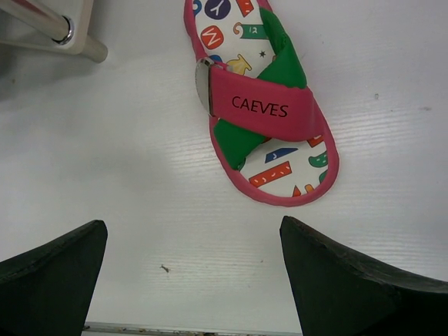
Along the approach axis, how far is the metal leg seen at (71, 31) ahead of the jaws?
around 0.245 m
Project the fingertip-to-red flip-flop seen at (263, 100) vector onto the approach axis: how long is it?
around 0.122 m
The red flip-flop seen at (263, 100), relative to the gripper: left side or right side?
right
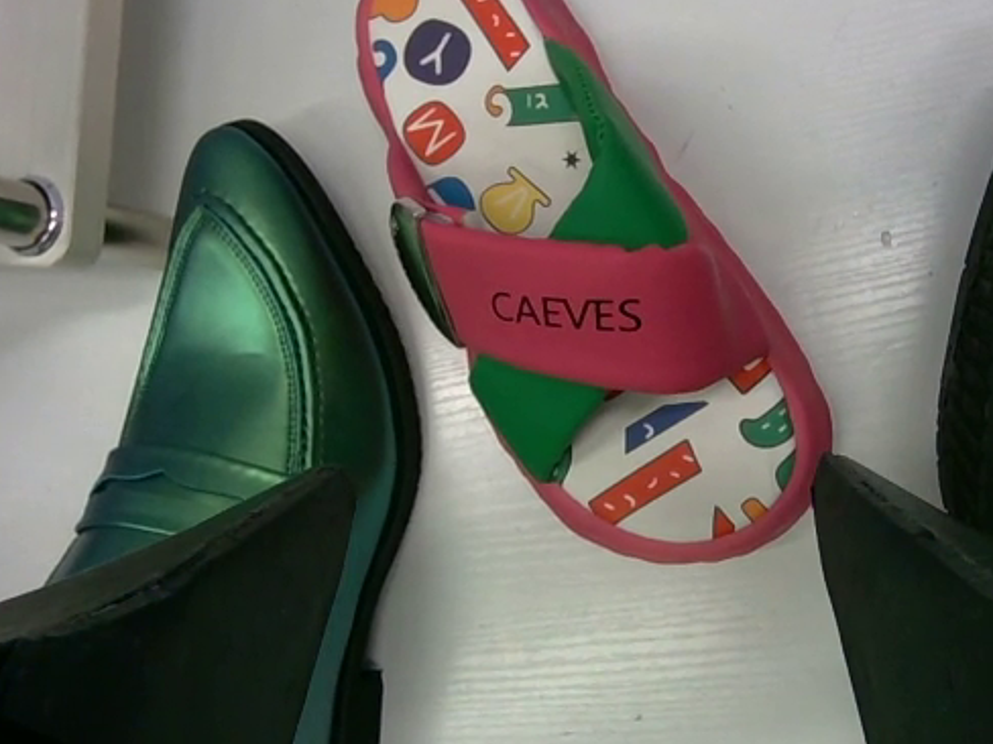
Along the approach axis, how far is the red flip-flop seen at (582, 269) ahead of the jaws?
around 0.082 m
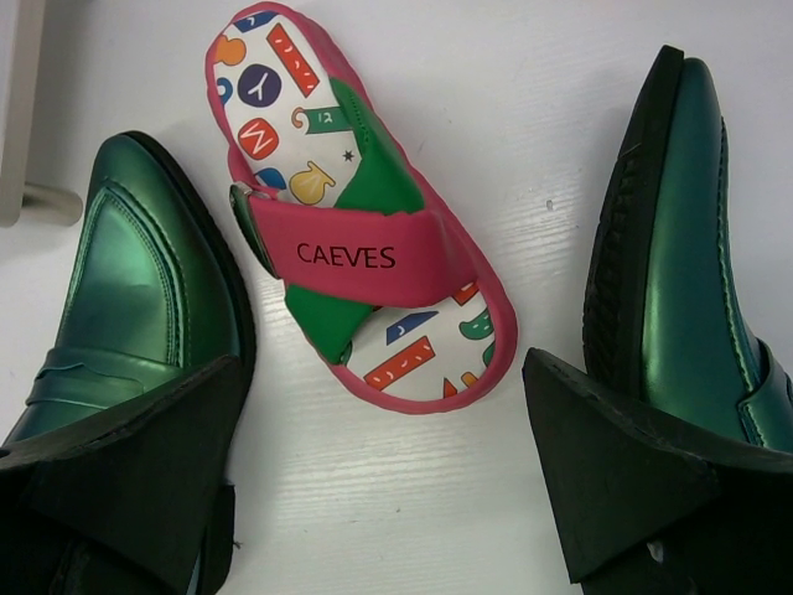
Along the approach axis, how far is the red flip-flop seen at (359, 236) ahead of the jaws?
around 0.071 m
